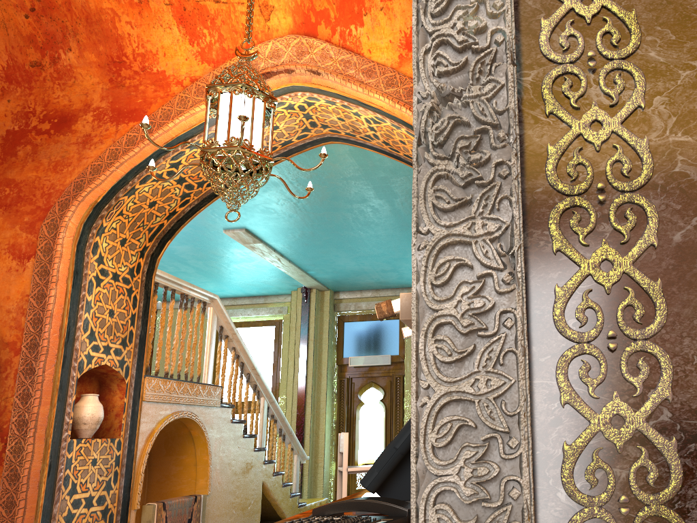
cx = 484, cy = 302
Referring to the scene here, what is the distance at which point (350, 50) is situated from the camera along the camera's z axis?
506 centimetres

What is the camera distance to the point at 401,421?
12.3 meters

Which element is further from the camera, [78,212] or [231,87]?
[78,212]

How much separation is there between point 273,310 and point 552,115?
12.4 meters

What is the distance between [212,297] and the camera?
7221 mm

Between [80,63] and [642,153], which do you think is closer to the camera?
[642,153]

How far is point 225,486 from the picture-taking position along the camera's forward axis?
7.32 m

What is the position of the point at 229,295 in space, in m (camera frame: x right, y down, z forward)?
(-5.70, -0.16, 12.76)

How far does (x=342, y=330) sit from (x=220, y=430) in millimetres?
5601

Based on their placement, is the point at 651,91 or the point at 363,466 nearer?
the point at 651,91

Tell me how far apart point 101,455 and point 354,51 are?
166 inches

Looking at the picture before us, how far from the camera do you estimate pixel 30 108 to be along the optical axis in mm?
5248

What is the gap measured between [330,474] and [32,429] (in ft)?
26.2

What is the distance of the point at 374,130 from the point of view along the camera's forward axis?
563 centimetres

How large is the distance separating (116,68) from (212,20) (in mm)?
1017

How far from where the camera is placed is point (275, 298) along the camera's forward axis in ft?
42.2

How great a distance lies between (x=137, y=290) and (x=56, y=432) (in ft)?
5.21

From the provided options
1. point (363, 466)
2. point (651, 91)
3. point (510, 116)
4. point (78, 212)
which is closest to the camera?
point (510, 116)

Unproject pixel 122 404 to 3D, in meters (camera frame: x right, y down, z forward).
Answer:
(-3.48, 0.96, 5.53)

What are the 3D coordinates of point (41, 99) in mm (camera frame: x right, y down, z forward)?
(-4071, -1845, 5245)

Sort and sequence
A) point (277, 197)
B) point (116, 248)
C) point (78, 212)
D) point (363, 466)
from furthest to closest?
point (277, 197), point (363, 466), point (116, 248), point (78, 212)

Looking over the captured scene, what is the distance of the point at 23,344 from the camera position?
15.6 ft

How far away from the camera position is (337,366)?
12.7 metres
